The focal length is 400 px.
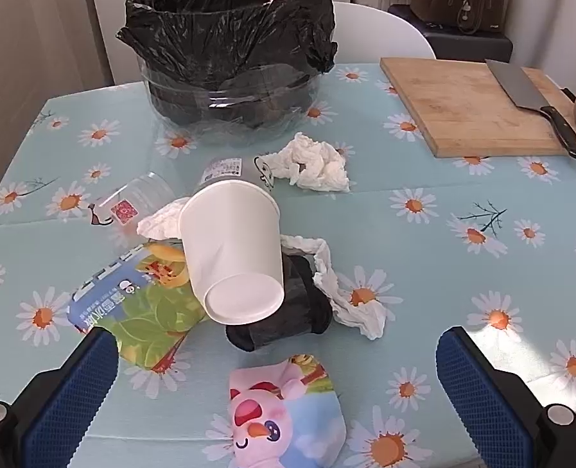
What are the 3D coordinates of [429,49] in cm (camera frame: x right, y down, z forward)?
(26.6, -34.0, 64.6)

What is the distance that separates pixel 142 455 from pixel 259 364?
0.121 m

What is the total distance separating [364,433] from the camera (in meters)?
0.271

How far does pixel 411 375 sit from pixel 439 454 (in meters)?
0.071

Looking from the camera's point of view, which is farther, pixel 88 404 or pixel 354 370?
pixel 354 370

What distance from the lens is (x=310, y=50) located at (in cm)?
37.5

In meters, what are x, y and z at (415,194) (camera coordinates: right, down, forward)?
(0.143, -0.043, 0.430)

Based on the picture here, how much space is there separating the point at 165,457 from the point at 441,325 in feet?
0.834

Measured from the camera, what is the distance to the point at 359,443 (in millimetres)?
266

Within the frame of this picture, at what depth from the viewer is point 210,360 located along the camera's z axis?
0.309 m

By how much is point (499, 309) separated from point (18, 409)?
0.376m

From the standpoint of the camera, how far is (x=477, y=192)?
433 millimetres

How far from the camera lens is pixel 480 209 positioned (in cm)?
41.6

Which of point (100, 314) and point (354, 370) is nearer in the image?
point (100, 314)

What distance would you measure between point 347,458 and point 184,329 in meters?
0.154

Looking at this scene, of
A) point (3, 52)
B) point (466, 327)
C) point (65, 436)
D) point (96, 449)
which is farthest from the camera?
point (3, 52)

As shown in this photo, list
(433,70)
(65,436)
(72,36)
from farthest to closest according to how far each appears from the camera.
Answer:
(72,36)
(433,70)
(65,436)

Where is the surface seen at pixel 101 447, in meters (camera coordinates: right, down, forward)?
(-0.145, 0.171, 0.256)

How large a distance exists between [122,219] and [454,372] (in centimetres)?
29.7

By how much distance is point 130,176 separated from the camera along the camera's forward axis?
0.449 meters

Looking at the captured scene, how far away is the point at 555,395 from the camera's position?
0.275 metres

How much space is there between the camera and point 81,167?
0.465 metres
